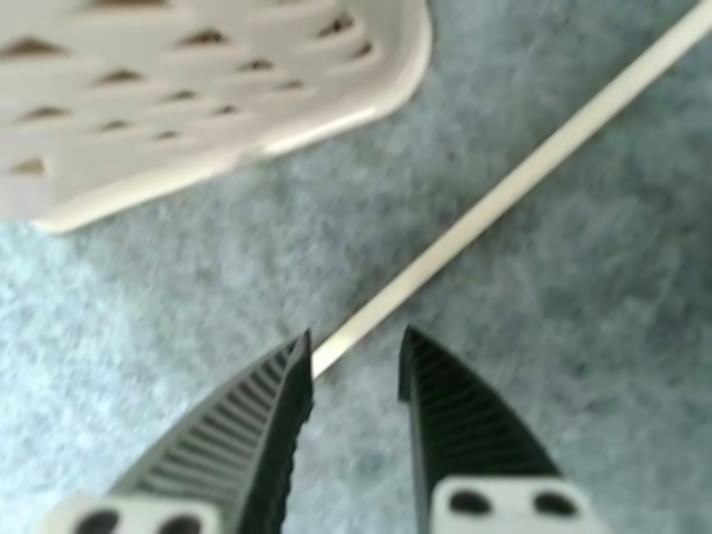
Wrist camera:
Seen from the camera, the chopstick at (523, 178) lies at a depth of 4.9 inches.
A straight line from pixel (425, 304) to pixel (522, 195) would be 1.5 inches long.
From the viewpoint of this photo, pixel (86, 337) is 6.5 inches away.
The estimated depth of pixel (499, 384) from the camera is 5.3 inches.
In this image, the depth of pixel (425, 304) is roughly 5.3 inches.
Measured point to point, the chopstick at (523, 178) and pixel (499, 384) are 2.1 inches apart.
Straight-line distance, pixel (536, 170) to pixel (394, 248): 1.6 inches.
